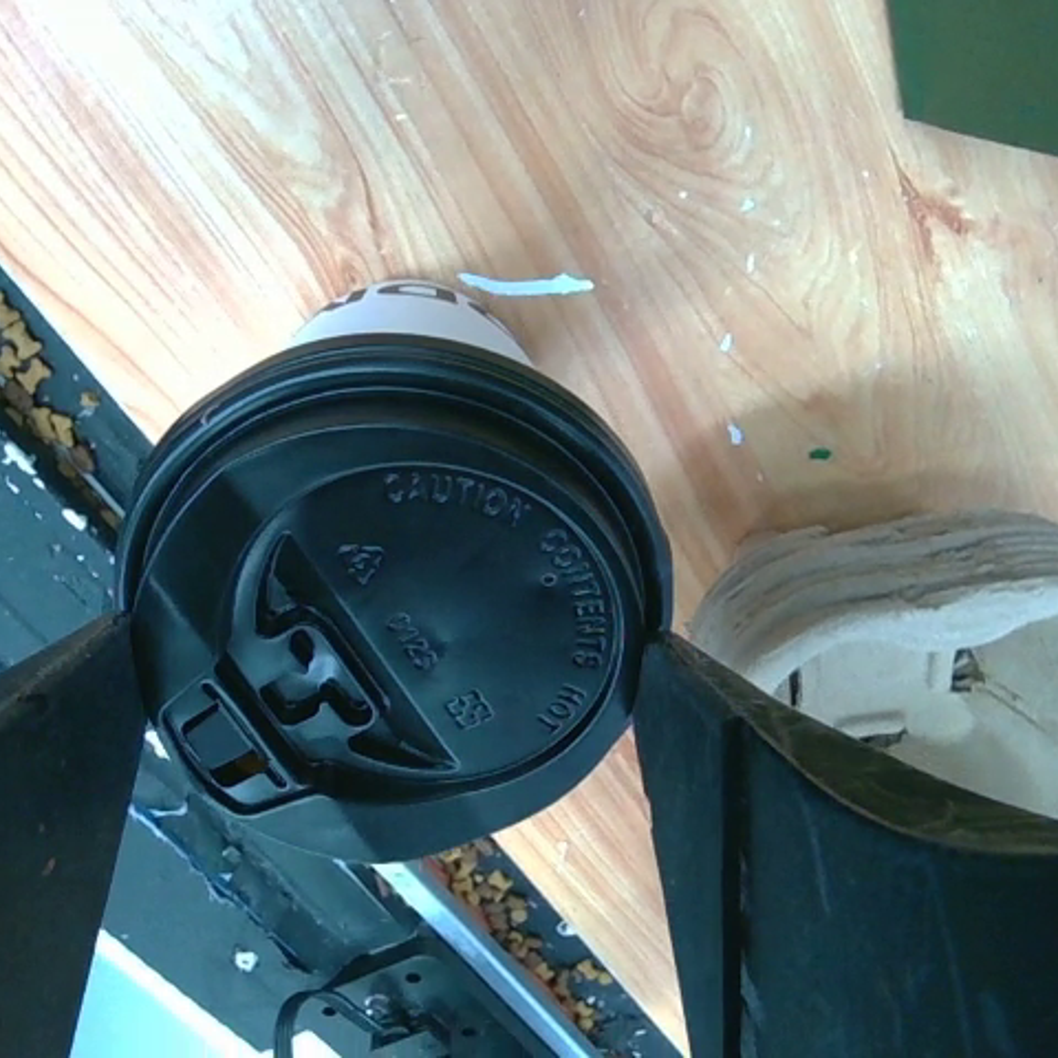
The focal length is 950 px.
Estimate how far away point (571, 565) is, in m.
0.133
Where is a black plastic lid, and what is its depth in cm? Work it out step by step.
Pixel: (393, 594)
Edge pixels: (139, 676), (652, 505)
Apparent span = sqrt((652 - 139)^2 + (676 - 505)^2) = 541 px
True span: about 7.9 cm
Distance from the camera = focal length * true span / apparent span = 950 * 7.9 / 541 = 13.9 cm
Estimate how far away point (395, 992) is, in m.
0.374
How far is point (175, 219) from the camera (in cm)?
23.5
